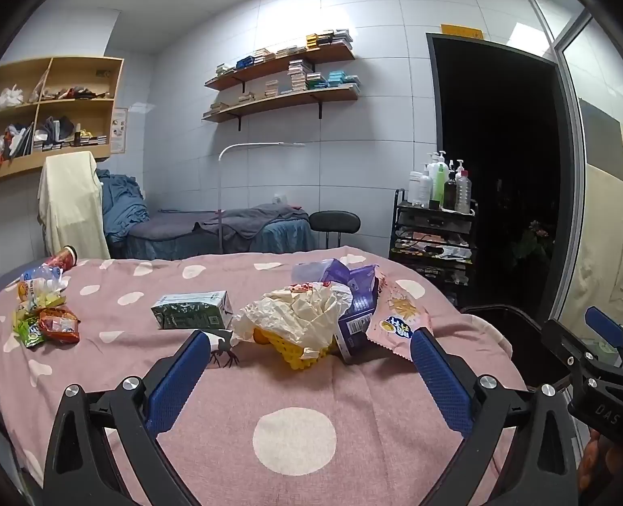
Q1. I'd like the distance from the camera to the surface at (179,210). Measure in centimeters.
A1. roughly 226 centimeters

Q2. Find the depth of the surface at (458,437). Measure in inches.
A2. roughly 5 inches

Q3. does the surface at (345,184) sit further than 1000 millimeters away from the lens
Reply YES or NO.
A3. YES

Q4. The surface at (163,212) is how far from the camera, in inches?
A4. roughly 84 inches

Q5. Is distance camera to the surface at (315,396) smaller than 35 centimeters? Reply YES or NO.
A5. YES

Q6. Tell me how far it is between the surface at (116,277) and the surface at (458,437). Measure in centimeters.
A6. roughly 82 centimeters

